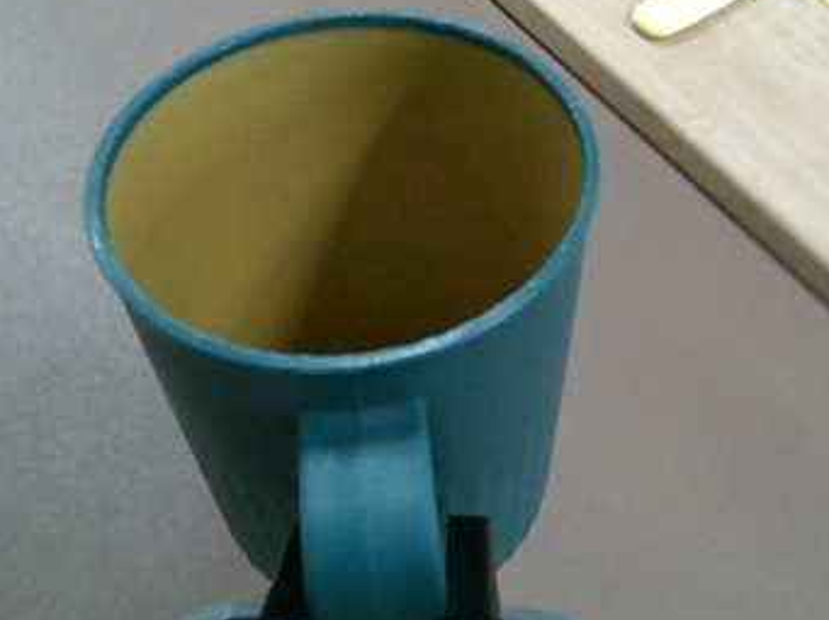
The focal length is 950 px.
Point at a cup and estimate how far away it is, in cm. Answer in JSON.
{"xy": [343, 203], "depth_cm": 21.1}
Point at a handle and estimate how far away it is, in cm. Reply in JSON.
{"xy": [373, 538], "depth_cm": 12.3}
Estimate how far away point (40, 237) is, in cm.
32.2
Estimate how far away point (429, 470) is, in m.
0.128
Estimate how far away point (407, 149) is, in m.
0.202
